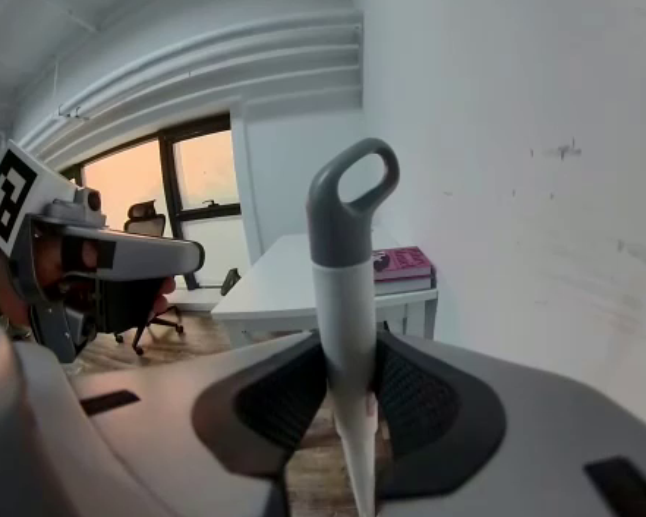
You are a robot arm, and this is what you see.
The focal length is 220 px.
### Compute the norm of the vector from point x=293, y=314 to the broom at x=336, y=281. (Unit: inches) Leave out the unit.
20.5

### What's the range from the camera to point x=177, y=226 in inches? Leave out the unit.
86.9

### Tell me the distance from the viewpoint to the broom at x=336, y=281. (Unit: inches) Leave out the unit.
3.3

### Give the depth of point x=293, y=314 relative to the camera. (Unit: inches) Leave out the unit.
22.8

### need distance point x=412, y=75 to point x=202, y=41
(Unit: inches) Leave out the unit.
55.8

